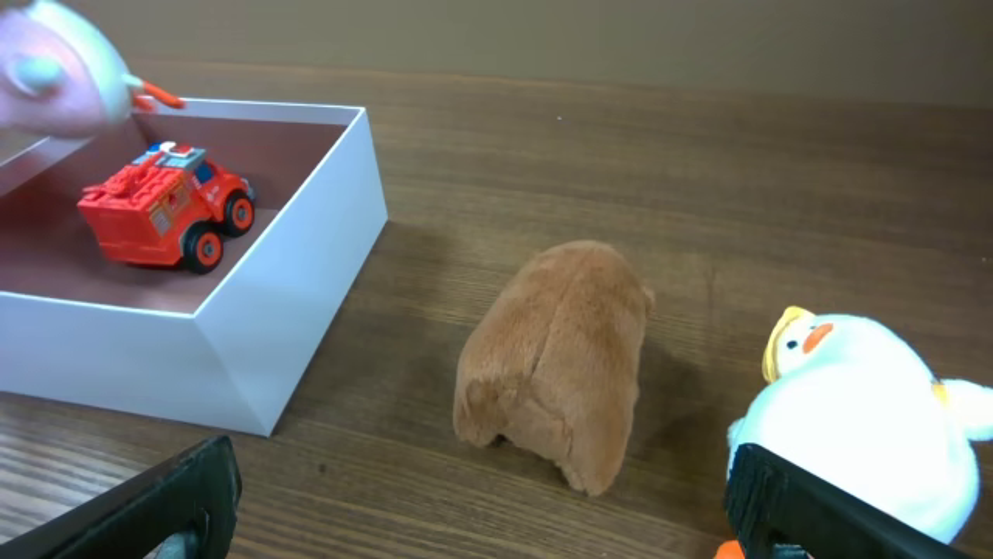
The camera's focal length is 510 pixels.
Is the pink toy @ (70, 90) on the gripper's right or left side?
left

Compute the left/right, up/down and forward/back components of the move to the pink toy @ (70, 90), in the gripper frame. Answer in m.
left 0.207m; up 0.053m; forward 0.186m

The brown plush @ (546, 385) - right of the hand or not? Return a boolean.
true

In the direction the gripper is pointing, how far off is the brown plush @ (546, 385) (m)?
about 0.089m

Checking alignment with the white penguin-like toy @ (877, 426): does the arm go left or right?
right

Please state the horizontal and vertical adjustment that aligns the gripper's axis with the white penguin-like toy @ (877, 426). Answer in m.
right 0.131m; down 0.045m

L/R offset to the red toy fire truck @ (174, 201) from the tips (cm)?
left 20.4cm

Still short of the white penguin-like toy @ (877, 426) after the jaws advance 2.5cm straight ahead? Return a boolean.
true

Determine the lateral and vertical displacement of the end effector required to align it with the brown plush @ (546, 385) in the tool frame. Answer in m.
right 0.021m; down 0.048m

